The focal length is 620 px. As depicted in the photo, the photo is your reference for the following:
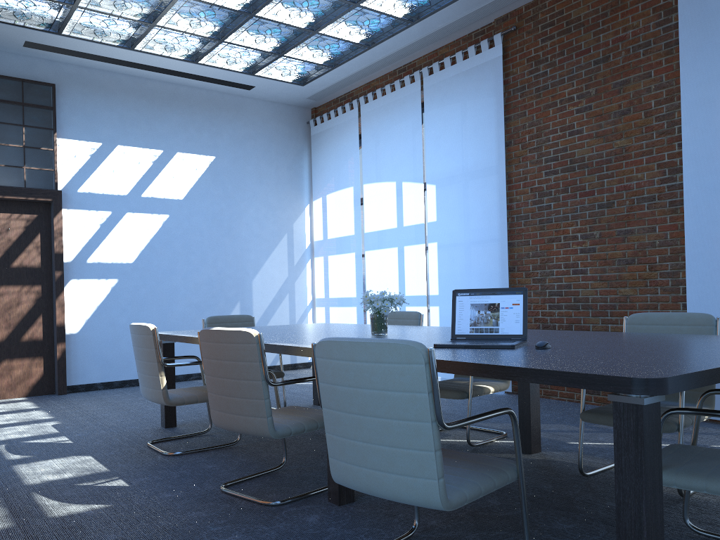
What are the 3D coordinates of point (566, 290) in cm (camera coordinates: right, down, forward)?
(199, -4, 602)

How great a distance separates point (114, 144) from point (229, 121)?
1.66 meters

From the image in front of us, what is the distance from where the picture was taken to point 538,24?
6221mm

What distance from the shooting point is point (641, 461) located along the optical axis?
187cm

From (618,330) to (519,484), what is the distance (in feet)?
12.0

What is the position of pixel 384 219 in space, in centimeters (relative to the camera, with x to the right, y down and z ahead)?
(33, -98, 811)

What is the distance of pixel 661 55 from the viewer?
5.22 meters

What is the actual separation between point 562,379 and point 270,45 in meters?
6.35

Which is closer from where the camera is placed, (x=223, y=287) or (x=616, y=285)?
(x=616, y=285)

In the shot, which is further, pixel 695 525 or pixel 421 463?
pixel 695 525

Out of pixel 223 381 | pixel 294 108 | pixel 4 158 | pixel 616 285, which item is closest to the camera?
pixel 223 381

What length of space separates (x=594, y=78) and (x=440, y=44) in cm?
220

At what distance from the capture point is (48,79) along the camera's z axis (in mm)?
7453

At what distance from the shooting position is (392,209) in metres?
7.99

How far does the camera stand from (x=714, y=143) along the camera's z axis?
4.83 metres

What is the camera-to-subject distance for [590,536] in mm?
2704

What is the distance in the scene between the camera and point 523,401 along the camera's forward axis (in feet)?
13.6

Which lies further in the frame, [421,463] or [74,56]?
[74,56]

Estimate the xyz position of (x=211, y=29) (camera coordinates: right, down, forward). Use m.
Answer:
(-1.61, -2.88, 6.78)

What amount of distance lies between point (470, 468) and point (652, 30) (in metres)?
4.61

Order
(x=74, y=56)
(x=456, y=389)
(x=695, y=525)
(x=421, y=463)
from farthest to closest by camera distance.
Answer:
(x=74, y=56), (x=456, y=389), (x=695, y=525), (x=421, y=463)

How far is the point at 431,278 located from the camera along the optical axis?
7429 mm

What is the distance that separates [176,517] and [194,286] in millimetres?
5690
